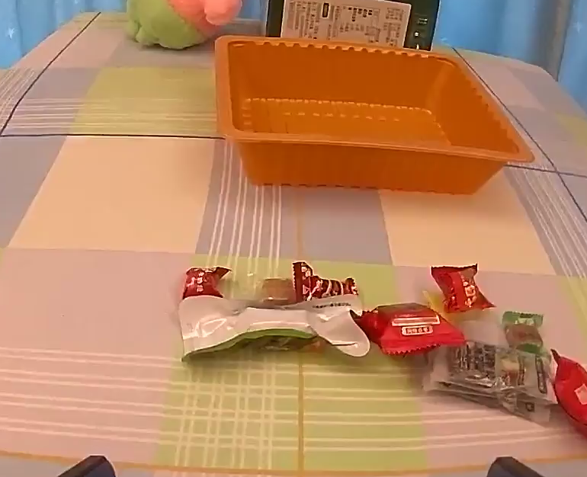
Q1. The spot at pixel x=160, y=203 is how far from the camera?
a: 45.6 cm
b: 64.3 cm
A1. a

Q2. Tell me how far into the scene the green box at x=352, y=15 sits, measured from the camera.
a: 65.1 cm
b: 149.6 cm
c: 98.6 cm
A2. a

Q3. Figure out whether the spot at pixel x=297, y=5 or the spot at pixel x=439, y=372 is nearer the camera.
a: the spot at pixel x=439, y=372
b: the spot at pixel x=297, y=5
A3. a

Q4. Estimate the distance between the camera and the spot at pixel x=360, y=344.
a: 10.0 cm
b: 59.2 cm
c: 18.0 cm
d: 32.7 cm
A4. d

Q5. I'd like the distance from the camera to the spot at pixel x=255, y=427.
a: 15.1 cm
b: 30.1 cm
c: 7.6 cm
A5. b

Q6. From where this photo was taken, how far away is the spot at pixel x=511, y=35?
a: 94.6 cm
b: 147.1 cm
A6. a

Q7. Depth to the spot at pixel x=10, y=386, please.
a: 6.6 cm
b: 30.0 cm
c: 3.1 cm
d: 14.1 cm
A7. b

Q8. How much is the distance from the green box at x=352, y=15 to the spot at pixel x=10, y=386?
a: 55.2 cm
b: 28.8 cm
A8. a

